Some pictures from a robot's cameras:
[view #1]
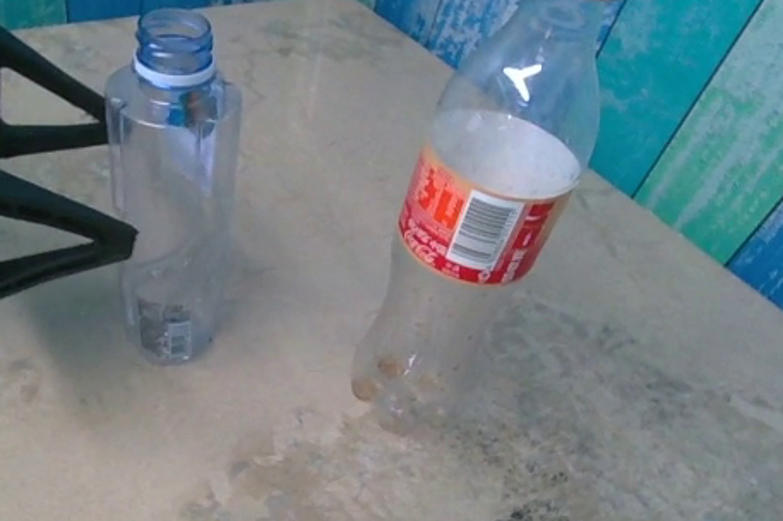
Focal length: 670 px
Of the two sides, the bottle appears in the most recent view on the left.
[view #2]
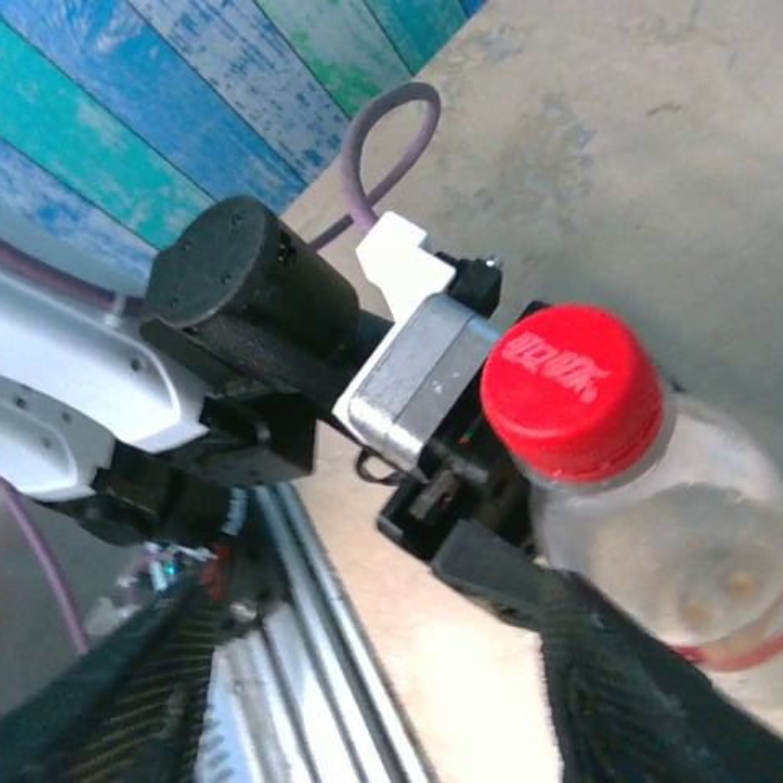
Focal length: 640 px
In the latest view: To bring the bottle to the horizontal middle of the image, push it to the left.
